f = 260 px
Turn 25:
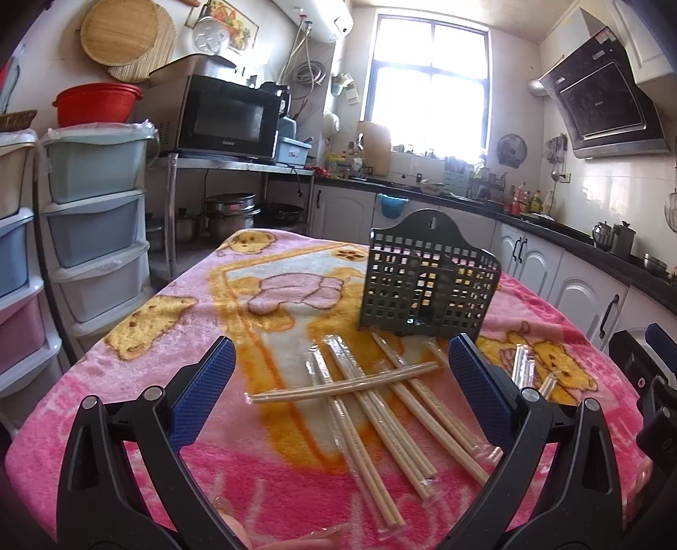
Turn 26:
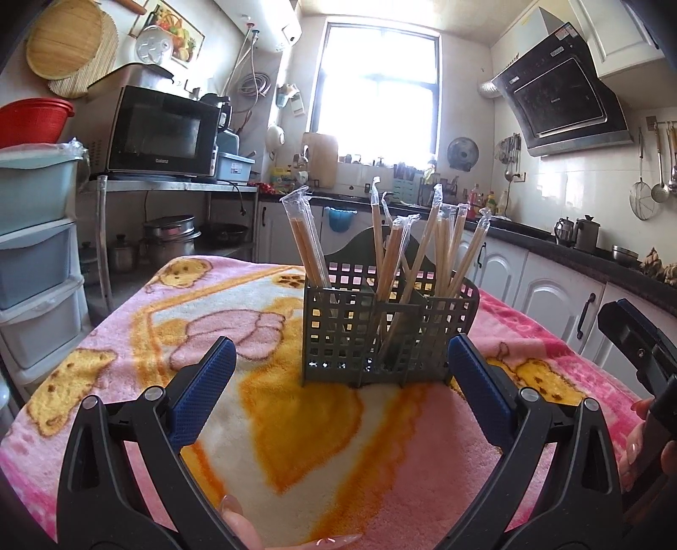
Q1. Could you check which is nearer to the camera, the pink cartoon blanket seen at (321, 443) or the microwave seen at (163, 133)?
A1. pink cartoon blanket

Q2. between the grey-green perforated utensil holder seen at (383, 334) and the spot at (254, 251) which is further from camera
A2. spot at (254, 251)

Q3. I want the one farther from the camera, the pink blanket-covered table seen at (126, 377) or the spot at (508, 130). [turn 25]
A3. spot at (508, 130)

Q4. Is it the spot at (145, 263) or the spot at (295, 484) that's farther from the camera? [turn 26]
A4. spot at (145, 263)

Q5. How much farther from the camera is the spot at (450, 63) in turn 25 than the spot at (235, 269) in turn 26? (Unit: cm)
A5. 110.9

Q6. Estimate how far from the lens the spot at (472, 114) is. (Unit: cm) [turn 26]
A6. 179.7

